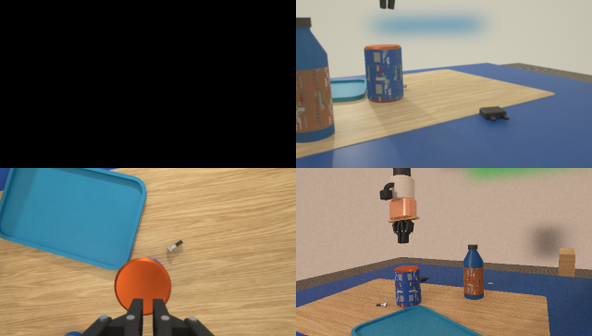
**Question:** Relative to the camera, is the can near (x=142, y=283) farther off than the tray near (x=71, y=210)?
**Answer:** No

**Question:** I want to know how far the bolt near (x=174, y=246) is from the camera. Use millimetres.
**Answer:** 291 mm

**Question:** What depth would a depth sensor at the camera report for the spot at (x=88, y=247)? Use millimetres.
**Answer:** 307 mm

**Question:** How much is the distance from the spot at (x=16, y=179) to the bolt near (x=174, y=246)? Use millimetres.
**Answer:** 368 mm

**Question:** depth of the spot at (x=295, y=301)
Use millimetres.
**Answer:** 285 mm

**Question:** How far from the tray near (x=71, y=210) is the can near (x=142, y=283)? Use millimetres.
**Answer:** 232 mm

